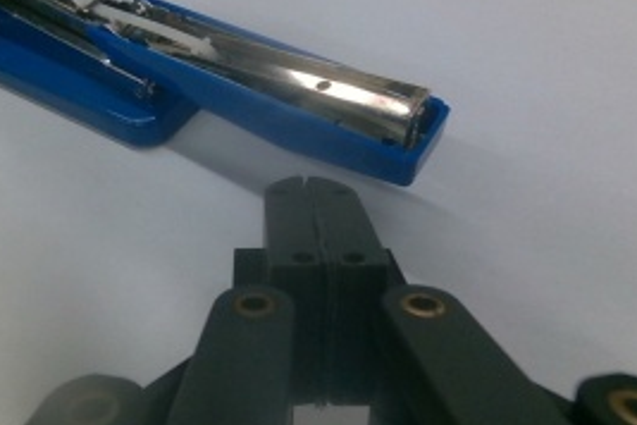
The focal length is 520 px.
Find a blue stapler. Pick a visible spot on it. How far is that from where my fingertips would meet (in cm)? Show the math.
Where the fingertips would meet: pixel (300, 218), depth ≈ 11.2 cm
Blue stapler: pixel (132, 63), depth ≈ 16.8 cm
Forward = object depth − fingertip depth = 16.8 − 11.2 = 5.6 cm
Right of the fingertips ≈ -5.0 cm
Down from the fingertips ≈ -4.7 cm
Distance = √(forward² + right² + down²) = √(5.6² + (-5.0)² + (-4.7)²) = 8.9 cm
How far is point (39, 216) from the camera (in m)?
0.162
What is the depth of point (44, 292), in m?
0.145
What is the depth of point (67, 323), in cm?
13.9
